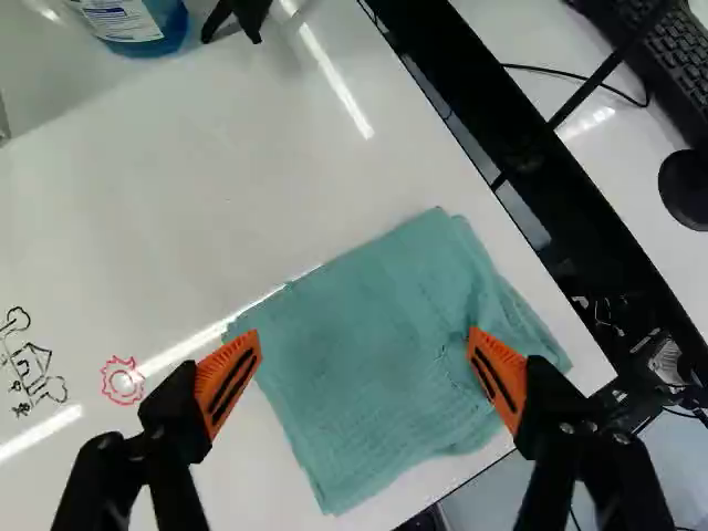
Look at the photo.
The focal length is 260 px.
What's the distance to the red gear doodle @ (123, 381) from the camera position in cm? Answer in JSON.
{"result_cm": 24.4}
Can you see whether pixel (379, 368) or pixel (232, 163) is farther from the camera? Answer in JSON.
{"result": "pixel (232, 163)"}
Next, the distance between pixel (382, 167) and the red gear doodle @ (123, 381). Give it in cm. Answer in JSON.
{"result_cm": 32.6}
does pixel (382, 167) sit further than 16 centimetres away from the lens
Answer in JSON.
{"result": true}
depth of pixel (302, 471)
Give it in cm. Answer in JSON.
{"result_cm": 23.6}
Tell me if pixel (77, 162) is farther away than pixel (649, 414). Answer in JSON.
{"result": false}
